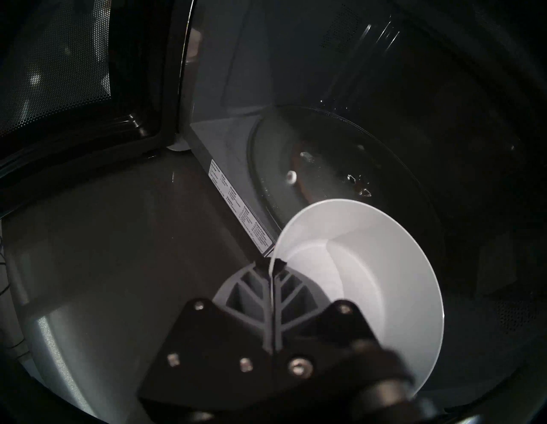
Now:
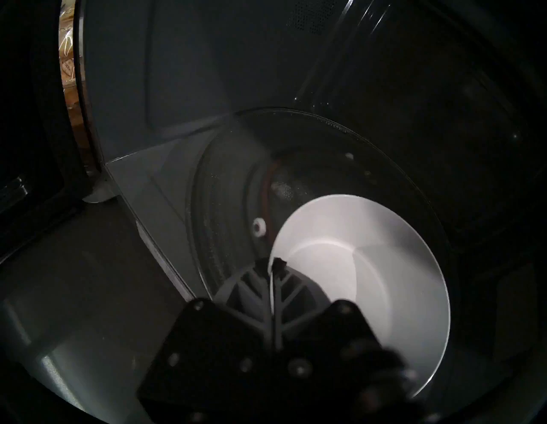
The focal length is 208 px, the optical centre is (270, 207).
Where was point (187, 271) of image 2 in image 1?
[244, 193]
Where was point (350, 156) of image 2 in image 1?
[361, 147]
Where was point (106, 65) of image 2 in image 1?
[209, 57]
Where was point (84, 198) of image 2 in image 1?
[167, 146]
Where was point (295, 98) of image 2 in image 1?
[320, 101]
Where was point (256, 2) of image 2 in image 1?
[301, 29]
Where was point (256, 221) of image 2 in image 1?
[290, 173]
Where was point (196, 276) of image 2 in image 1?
[249, 196]
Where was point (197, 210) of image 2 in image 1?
[252, 158]
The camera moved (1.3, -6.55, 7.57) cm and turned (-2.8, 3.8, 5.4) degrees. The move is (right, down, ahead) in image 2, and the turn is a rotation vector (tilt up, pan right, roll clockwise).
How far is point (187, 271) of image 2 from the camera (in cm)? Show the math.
Same point in image 1: (244, 193)
Lens distortion: small
Corrected for the turn = (244, 193) rotated by (2.8, -3.8, -5.4) degrees = (228, 186)
Disparity in y = 186 - 271 = -85 px
Pixels from centre = 186 - 207 = -21 px
Depth = (focal length * move down - pixels from centre * move ahead) / disparity = (208 * (-6.55) - (-21) * 7.57) / (-85) = (-1362.4 - (-158.97)) / (-85) = -1203.43 / (-85) = 14.2 cm
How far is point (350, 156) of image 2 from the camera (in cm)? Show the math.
Same point in image 1: (361, 147)
Lens distortion: small
Corrected for the turn = (361, 147) rotated by (2.8, -3.8, -5.4) degrees = (340, 130)
Disparity in y = 130 - 156 = -26 px
Pixels from centre = 130 - 207 = -77 px
Depth = (focal length * move down - pixels from centre * move ahead) / disparity = (208 * (-6.55) - (-77) * 7.57) / (-26) = (-1362.4 - (-582.89)) / (-26) = -779.51 / (-26) = 30.0 cm
